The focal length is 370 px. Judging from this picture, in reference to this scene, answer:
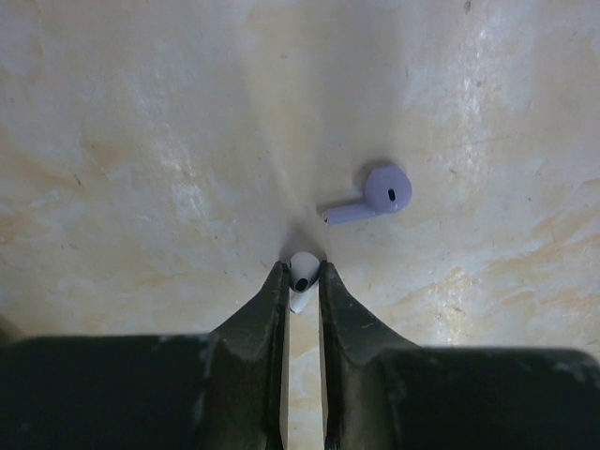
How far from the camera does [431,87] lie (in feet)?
0.37

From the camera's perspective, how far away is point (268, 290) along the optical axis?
11.2 centimetres

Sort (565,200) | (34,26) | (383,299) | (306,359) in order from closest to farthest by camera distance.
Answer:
(34,26)
(565,200)
(383,299)
(306,359)

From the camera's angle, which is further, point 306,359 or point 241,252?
point 306,359

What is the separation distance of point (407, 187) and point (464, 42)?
0.151ft

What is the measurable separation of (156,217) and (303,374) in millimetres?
111

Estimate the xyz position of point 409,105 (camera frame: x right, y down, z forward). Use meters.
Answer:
(0.033, -0.038, 0.117)

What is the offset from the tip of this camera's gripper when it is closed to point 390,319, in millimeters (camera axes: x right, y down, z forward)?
(39, 24, 20)

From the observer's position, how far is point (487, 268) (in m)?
0.15

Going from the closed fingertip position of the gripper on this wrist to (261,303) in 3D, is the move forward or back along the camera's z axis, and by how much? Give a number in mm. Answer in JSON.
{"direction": "back", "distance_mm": 48}

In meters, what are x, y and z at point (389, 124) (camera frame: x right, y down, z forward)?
(0.028, -0.033, 0.120)

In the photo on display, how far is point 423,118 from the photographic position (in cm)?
11.9

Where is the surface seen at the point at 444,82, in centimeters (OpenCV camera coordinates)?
(4.4, -4.5, 11.3)

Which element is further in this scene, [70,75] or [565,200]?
[565,200]

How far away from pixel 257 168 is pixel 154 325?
0.10m

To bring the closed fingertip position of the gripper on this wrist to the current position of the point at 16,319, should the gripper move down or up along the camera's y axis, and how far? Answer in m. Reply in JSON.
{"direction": "down", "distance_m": 0.024}

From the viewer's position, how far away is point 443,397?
31mm

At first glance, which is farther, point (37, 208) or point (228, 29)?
point (37, 208)

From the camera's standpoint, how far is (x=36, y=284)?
6.16 inches

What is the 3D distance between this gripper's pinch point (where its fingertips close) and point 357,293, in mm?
27

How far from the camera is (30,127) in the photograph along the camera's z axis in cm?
12.0

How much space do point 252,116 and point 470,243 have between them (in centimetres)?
9.7

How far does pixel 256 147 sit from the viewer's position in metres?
0.12

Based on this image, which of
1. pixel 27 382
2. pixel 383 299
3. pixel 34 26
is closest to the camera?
pixel 27 382

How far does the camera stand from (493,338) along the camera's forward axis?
17.7cm

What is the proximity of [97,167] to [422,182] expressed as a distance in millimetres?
115

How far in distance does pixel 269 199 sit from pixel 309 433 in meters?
0.16
